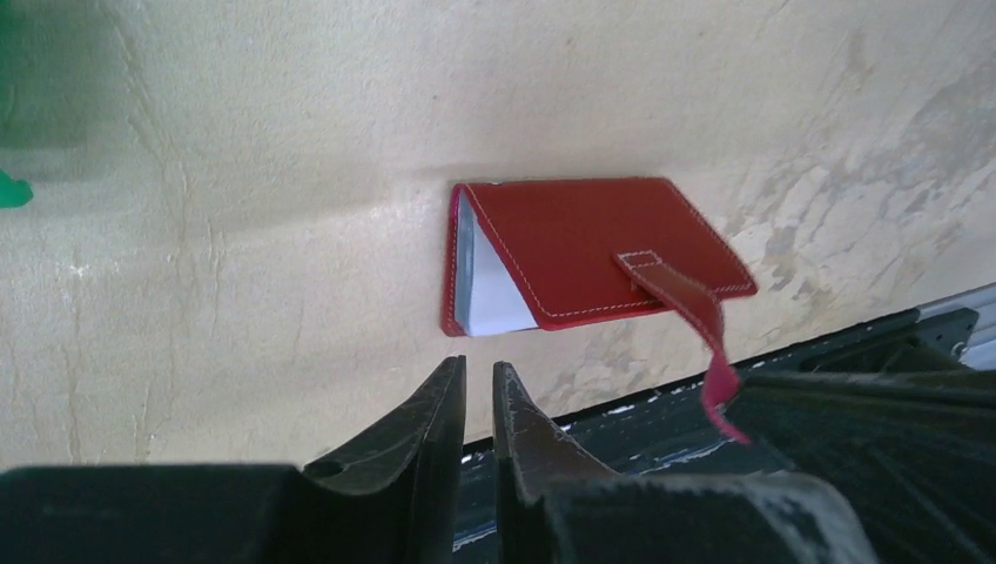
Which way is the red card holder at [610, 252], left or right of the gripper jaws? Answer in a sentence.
Measured against the claw, the red card holder at [610, 252] lies right.
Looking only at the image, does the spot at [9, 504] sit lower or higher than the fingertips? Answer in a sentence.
In the image, the spot at [9, 504] appears lower than the fingertips.
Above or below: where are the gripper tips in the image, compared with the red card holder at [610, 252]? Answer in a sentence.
The gripper tips appear below the red card holder at [610, 252] in the image.
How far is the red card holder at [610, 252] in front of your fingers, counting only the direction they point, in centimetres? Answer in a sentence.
The forward distance from the fingertips along the gripper's pointing direction to the red card holder at [610, 252] is 5.6 cm.
